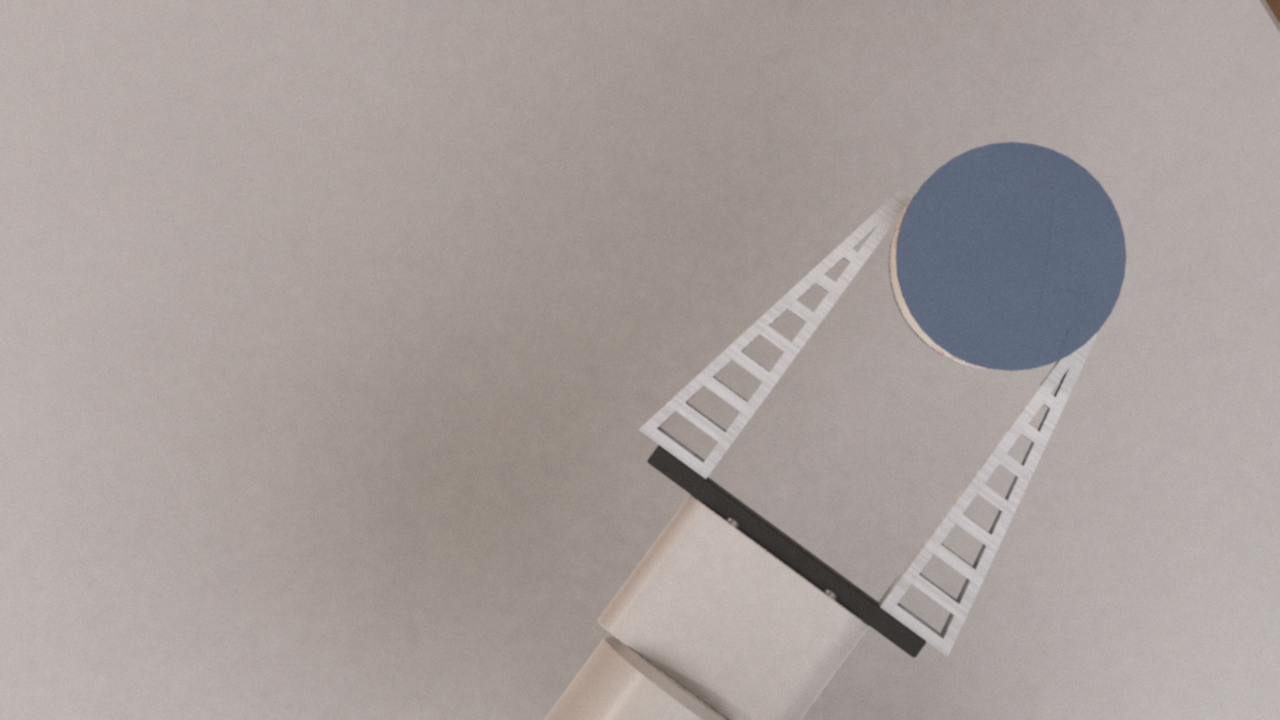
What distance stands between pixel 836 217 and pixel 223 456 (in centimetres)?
22.1

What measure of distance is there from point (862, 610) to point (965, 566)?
0.031 m

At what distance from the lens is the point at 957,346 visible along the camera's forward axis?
111.9cm

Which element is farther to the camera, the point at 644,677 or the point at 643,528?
the point at 643,528

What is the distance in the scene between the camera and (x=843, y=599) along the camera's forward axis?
1.188m

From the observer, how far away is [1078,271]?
1.118 metres

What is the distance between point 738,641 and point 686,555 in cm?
2.8

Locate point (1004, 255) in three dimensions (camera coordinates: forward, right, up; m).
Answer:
(1.119, 0.096, 0.028)

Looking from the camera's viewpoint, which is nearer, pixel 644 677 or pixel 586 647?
pixel 644 677

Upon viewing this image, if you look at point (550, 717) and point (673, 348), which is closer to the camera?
point (550, 717)

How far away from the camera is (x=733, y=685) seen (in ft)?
3.894

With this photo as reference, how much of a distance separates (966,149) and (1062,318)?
1.020ft

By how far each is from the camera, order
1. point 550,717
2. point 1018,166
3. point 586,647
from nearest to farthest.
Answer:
point 1018,166 → point 550,717 → point 586,647

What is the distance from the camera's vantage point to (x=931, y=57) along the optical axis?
1426 mm

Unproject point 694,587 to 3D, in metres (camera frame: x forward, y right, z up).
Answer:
(1.187, 0.015, -0.064)

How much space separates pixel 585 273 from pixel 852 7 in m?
0.127

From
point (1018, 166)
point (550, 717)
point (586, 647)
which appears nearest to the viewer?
point (1018, 166)

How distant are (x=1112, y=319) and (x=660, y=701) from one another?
306mm

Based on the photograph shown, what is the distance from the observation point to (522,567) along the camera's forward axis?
1.421m

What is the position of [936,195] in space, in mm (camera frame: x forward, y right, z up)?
(1119, 78, 43)

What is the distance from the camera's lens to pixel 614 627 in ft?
3.901

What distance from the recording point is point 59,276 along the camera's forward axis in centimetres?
143.7

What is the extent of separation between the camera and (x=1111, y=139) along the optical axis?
4.662 ft
